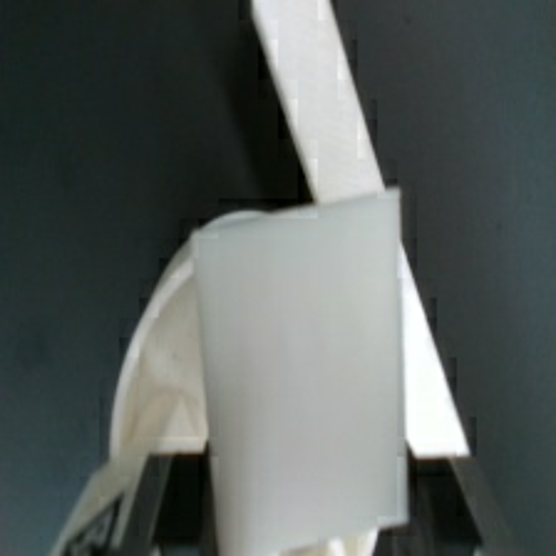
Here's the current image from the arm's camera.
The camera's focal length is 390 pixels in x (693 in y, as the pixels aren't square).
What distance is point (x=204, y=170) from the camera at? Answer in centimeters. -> 15.9 cm
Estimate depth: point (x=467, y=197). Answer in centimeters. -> 16.8 cm
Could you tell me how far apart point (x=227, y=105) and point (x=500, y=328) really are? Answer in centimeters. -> 13.3 cm
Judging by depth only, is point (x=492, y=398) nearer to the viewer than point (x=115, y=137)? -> no
